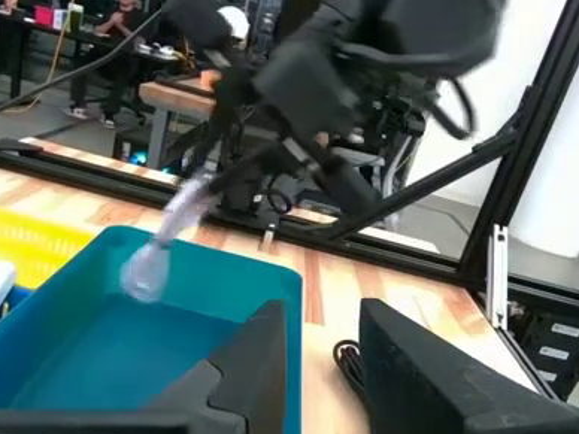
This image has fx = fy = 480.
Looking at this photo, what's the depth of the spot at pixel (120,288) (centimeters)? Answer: 46.4cm
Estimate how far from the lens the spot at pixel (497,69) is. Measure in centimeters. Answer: 382.2cm
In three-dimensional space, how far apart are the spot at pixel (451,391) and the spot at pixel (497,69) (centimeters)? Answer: 425.1cm
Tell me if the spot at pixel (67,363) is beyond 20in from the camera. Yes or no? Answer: No
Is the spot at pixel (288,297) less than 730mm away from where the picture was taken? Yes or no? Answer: Yes
